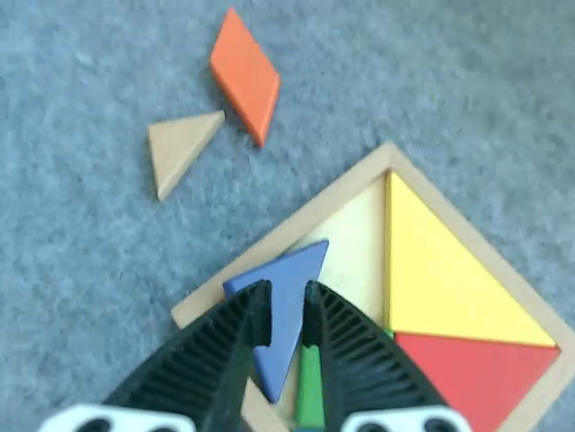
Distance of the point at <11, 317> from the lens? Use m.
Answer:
Looks like 0.161 meters.
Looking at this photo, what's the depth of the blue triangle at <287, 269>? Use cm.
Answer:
Roughly 16.7 centimeters from the viewpoint.
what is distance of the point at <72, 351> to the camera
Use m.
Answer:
Close to 0.159 meters.
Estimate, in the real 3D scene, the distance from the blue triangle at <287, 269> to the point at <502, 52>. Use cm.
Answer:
It comes to 18.1 centimeters.
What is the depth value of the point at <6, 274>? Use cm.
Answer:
Somewhere near 16.6 centimeters.
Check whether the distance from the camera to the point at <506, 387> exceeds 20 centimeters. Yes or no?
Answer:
No
